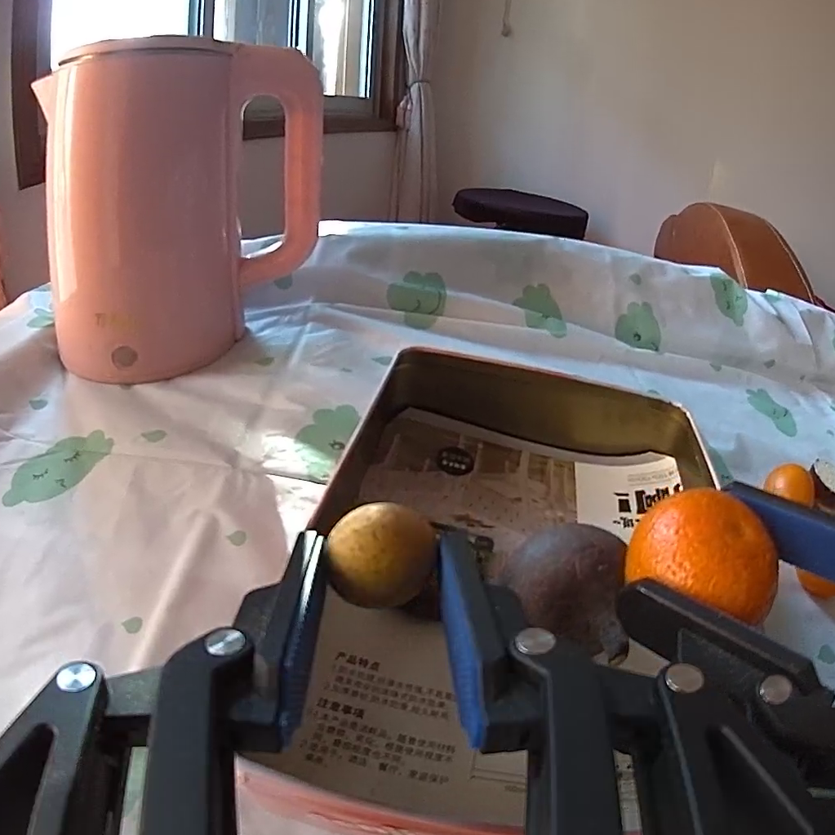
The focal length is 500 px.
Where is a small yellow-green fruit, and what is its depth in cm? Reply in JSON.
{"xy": [383, 547], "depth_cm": 10.8}
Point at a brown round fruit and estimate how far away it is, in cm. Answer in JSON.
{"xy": [564, 576], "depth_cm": 13.6}
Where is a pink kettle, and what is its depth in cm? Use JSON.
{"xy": [142, 148], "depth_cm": 22.7}
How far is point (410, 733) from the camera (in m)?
0.132
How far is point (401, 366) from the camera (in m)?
0.238
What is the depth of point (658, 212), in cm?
201.9
